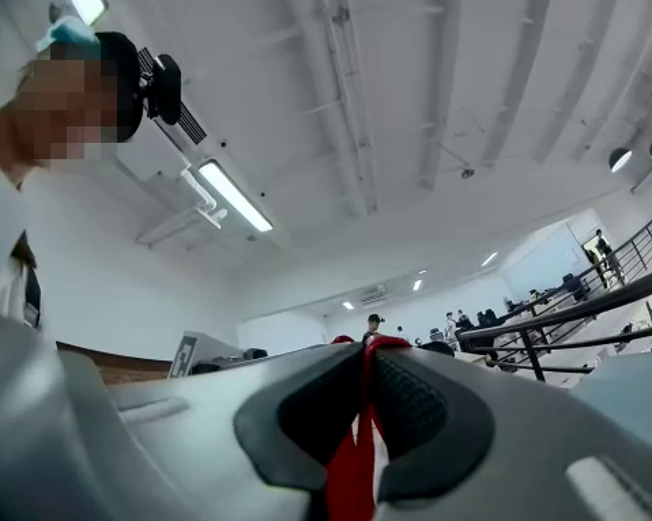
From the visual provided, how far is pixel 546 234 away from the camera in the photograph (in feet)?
12.71

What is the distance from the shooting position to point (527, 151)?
112.85 inches

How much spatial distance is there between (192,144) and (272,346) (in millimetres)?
4220

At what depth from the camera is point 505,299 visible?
5367mm

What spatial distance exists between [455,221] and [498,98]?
232.6cm

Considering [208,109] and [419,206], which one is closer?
[208,109]

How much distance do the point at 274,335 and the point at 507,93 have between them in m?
6.71

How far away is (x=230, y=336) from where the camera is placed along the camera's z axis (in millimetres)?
3568

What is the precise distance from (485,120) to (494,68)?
0.94 m

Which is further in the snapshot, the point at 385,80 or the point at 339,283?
the point at 339,283

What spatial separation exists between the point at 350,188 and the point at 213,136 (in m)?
2.02

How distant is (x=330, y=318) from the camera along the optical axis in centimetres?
758.6

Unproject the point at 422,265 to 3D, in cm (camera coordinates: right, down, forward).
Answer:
(164.4, 11.5, 328.5)

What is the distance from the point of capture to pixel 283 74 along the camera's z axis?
1.69 m

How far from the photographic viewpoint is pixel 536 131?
2363 millimetres

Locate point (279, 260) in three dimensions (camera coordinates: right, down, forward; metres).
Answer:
(-0.898, 0.005, 4.065)

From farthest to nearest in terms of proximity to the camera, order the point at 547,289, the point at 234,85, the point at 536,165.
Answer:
the point at 547,289 > the point at 536,165 > the point at 234,85

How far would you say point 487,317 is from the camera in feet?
17.77

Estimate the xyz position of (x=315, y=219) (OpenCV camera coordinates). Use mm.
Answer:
(-215, -763, 3869)

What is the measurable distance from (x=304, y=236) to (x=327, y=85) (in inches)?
107.26

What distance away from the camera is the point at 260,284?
4040 mm

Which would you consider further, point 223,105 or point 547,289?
point 547,289

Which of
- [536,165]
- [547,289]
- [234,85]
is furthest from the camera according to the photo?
[547,289]
